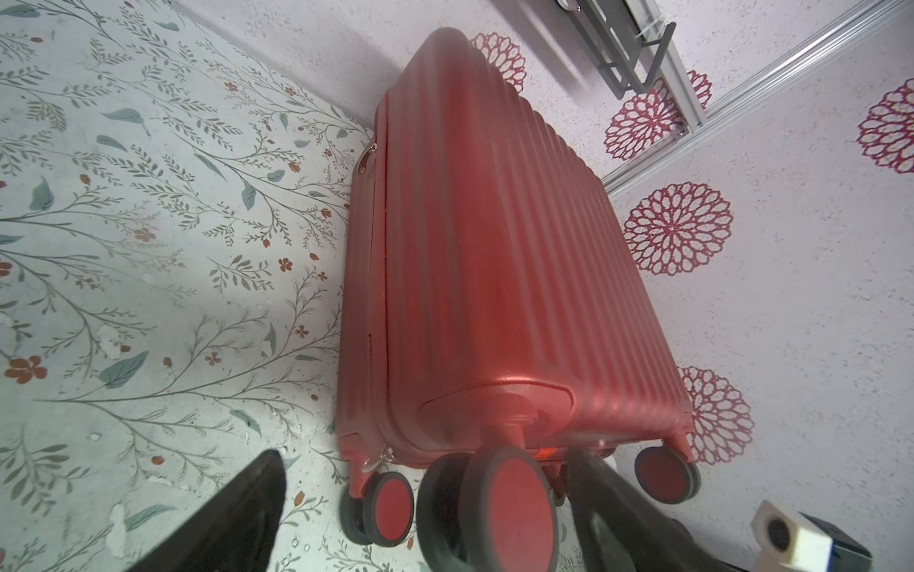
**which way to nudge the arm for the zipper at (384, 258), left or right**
Left

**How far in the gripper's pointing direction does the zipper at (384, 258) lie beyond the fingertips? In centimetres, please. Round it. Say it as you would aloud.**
Nineteen centimetres

